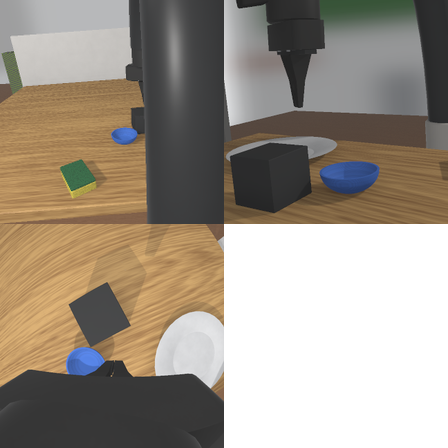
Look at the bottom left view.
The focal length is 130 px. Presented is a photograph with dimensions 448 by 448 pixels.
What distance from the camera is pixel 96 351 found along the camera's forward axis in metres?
0.229

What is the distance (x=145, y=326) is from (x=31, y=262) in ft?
1.039

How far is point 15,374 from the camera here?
28.4 centimetres

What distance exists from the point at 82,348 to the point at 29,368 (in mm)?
173

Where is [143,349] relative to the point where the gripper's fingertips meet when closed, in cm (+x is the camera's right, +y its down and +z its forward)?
(5.9, -0.3, 10.8)

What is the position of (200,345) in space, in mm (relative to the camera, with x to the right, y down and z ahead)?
(193, 22, 235)

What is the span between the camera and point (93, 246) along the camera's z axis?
0.763 feet

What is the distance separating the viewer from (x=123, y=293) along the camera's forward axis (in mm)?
240

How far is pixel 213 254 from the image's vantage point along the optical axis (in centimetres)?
20.8

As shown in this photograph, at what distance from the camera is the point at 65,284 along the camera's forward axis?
0.808 feet

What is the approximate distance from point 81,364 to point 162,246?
12.17 inches

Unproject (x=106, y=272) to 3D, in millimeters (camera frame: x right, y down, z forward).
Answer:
(-13, -128, 238)

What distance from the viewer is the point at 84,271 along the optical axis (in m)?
0.240

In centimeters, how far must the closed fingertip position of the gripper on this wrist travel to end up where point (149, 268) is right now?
20.2

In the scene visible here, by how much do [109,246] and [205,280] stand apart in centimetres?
22.8

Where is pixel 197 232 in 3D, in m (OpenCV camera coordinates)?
(0.215, -0.273, 0.204)

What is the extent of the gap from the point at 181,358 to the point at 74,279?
0.917ft

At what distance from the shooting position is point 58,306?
0.252m

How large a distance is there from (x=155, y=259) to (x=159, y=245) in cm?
4.0

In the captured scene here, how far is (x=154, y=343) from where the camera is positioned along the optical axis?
0.246 meters
